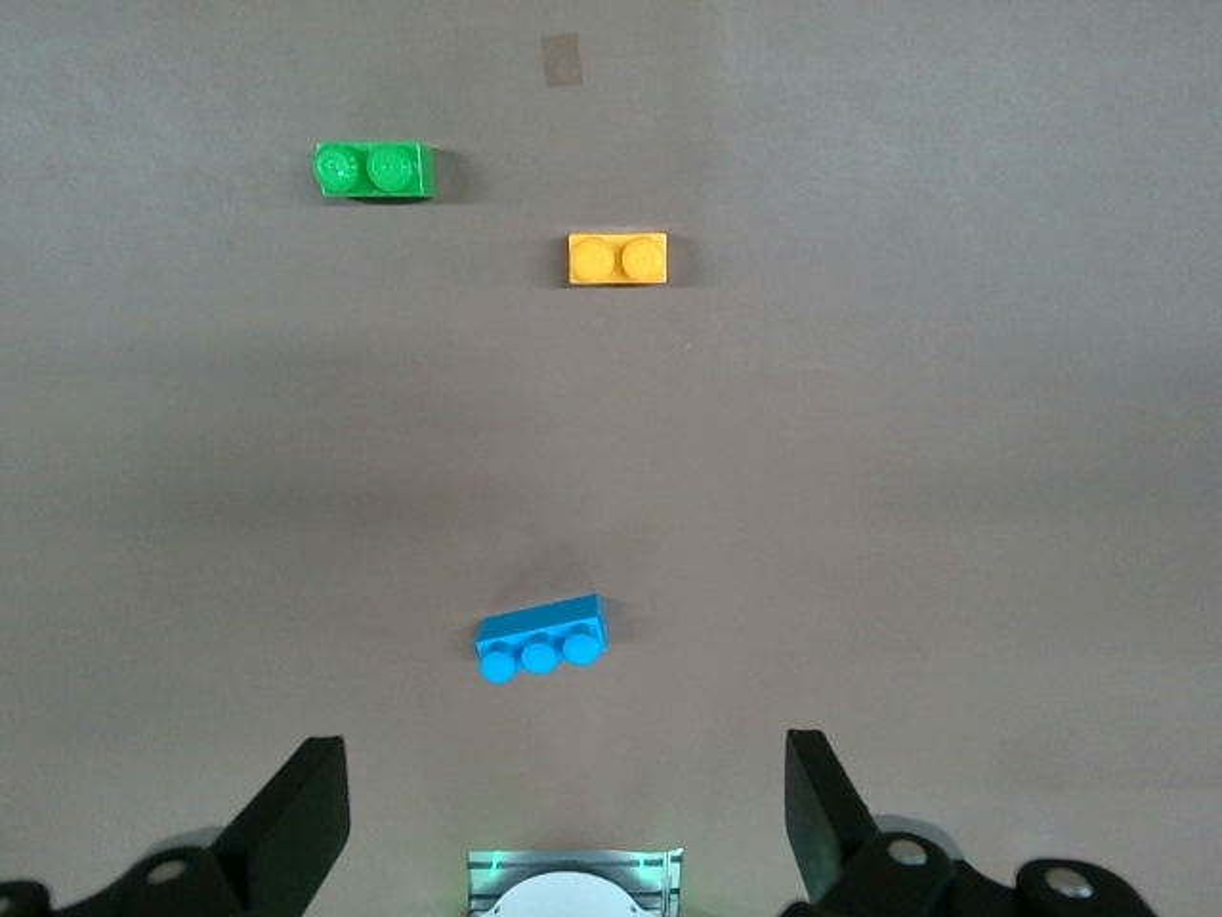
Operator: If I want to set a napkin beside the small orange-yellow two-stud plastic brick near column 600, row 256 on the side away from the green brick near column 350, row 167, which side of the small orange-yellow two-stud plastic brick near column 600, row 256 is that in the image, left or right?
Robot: right
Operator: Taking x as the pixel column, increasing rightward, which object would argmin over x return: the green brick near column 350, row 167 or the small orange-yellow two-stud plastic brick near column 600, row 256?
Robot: the green brick
